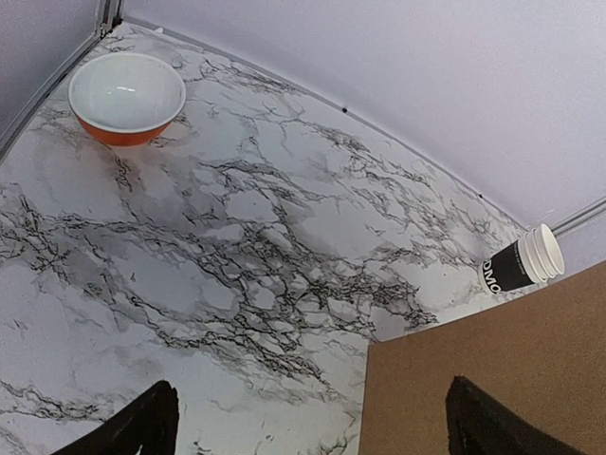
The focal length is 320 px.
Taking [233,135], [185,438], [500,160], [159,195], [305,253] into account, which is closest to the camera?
[185,438]

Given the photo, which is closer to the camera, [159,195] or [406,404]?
[406,404]

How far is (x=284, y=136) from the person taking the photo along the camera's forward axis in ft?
1.348

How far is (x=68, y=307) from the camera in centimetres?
20.4

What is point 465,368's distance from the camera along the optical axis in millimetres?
209

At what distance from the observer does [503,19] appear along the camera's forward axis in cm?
35.4

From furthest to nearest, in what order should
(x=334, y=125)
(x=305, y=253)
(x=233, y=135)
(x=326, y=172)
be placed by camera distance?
1. (x=334, y=125)
2. (x=326, y=172)
3. (x=233, y=135)
4. (x=305, y=253)

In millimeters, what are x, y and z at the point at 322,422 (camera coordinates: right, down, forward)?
(18, 184, 265)

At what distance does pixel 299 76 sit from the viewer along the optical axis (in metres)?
0.496

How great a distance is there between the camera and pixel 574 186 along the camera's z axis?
62.5cm

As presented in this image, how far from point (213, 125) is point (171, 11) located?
0.793 feet

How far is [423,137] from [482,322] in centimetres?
45.5

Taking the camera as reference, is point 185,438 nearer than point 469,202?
Yes

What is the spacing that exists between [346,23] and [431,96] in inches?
7.83

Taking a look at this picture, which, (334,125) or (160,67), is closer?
(160,67)

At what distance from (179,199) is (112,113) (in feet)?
0.398

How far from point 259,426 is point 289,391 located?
0.043 m

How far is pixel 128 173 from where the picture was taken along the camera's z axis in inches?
11.02

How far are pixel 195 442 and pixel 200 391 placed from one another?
43 millimetres

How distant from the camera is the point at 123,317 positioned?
0.738ft

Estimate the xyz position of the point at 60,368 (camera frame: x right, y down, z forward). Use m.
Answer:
(-0.186, 0.106, 0.180)

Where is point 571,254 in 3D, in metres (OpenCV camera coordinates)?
(0.799, 0.075, 0.720)

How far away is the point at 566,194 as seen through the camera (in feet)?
2.143
